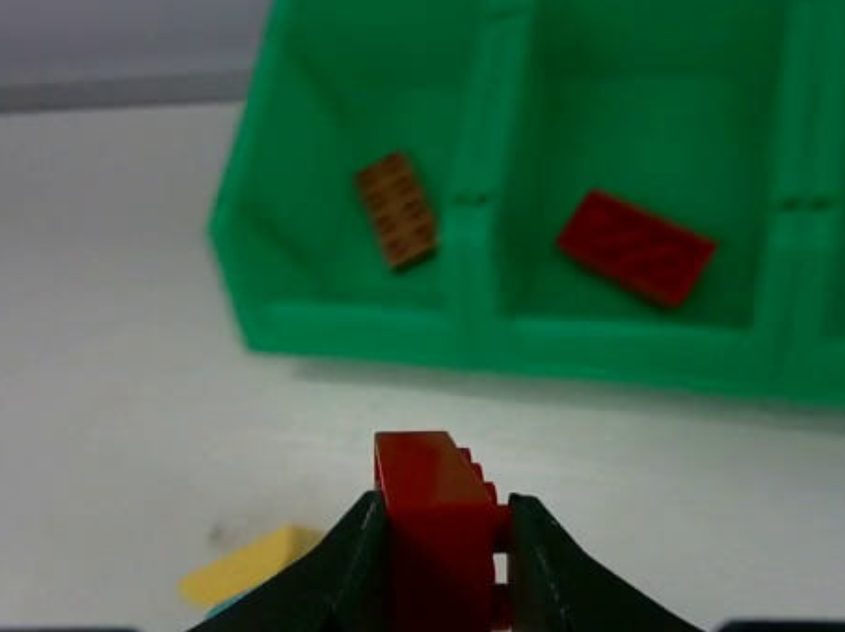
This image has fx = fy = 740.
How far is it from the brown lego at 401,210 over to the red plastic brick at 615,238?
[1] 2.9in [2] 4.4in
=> 2
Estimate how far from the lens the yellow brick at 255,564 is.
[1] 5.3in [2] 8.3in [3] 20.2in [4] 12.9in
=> 4
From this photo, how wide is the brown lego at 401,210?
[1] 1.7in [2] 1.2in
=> 2
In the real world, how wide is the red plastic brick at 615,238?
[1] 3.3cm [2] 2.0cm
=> 1
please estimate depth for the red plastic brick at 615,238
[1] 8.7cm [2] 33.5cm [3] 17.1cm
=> 2
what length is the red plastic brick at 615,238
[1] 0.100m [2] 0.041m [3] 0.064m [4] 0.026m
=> 3
